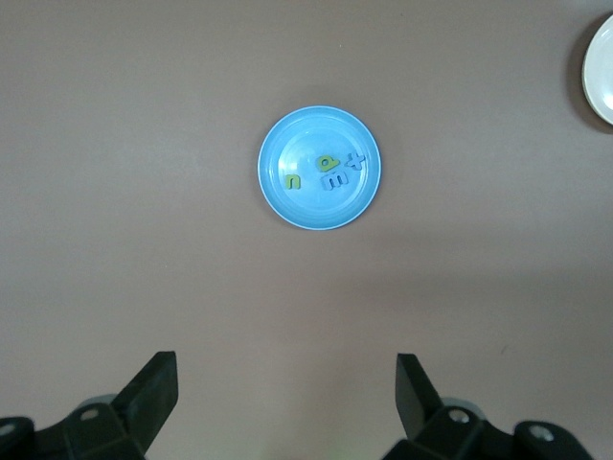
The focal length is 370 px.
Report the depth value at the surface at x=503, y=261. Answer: around 64.4 centimetres
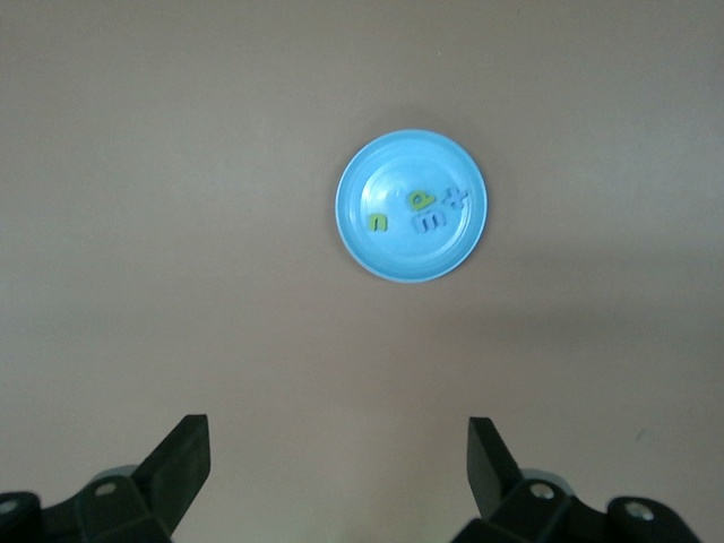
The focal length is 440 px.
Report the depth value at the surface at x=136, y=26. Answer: around 59.4 centimetres
